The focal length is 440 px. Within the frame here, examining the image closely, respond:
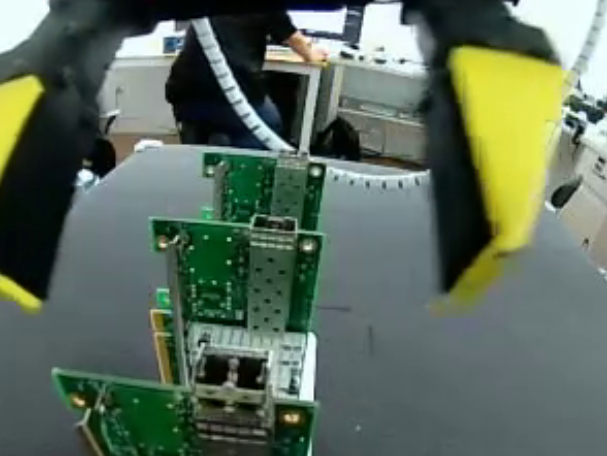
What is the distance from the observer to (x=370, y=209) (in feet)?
1.764

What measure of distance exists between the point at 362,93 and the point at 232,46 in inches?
54.64

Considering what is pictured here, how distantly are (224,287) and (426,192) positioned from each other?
0.494 m

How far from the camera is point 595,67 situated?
2375 millimetres

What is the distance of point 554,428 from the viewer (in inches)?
10.27

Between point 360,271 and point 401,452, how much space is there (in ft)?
0.656

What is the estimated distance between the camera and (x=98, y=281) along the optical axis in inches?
14.27

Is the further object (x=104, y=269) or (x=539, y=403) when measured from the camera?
(x=104, y=269)

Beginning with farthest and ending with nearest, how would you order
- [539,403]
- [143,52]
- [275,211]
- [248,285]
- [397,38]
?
1. [397,38]
2. [143,52]
3. [539,403]
4. [275,211]
5. [248,285]

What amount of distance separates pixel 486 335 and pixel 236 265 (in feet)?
0.900

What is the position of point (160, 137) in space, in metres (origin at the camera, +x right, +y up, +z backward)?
(-1.044, 0.712, -3.061)

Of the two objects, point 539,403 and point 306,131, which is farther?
point 306,131

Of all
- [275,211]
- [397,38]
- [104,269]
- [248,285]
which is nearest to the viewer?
[248,285]

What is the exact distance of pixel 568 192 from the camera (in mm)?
1381

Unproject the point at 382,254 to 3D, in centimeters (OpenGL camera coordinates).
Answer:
(8.2, -2.7, -44.4)

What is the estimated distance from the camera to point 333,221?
0.495 m

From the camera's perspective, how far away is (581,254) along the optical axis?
20.92 inches

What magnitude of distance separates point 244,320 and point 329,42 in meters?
2.721

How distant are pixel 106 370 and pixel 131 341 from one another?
0.034 meters

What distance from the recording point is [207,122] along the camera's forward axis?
1612mm

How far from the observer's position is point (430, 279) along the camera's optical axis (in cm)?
41.6

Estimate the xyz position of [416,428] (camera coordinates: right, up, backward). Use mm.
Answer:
(74, -130, -257)

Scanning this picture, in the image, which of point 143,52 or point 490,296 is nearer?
point 490,296
